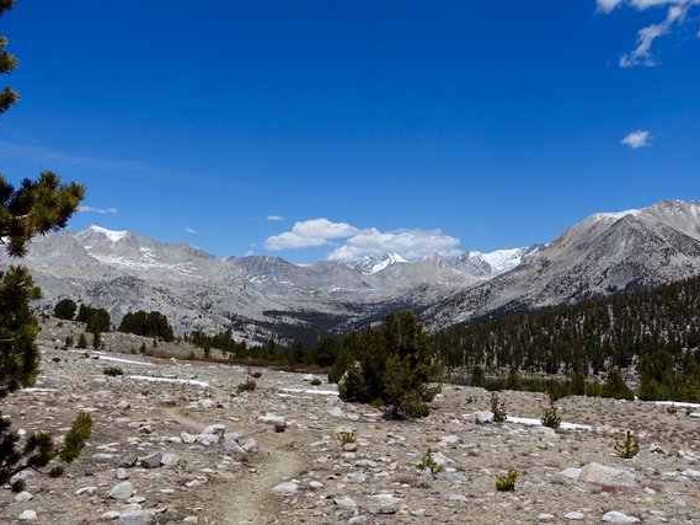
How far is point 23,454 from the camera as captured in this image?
826 cm

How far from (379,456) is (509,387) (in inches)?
1541

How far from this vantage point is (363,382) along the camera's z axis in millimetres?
30428

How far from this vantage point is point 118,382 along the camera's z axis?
101 feet

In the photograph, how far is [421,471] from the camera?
14426 mm

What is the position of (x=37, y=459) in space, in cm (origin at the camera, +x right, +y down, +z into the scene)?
(-484, 305, 817)

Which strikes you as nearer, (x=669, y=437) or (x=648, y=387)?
(x=669, y=437)

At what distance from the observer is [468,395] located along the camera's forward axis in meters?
38.3

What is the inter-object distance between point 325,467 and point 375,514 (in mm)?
4107

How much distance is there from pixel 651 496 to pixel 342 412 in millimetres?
14720

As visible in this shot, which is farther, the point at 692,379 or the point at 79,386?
the point at 692,379

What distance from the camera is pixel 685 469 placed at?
1703 centimetres

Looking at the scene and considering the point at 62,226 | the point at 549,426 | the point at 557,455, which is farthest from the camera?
the point at 549,426

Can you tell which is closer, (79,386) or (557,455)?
(557,455)

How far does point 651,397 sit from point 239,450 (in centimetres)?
4085

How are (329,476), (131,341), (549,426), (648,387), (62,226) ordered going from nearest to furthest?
(62,226)
(329,476)
(549,426)
(648,387)
(131,341)

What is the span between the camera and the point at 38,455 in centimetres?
836

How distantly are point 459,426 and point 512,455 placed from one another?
23.3 feet

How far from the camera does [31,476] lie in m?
12.7

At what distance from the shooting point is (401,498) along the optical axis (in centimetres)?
1191

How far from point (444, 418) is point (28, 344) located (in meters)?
22.5

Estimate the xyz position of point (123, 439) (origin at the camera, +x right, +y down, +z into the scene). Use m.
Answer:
(-7.03, 5.50, 16.40)

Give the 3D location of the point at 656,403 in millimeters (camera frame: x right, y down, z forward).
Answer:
(21550, 9949, 37347)
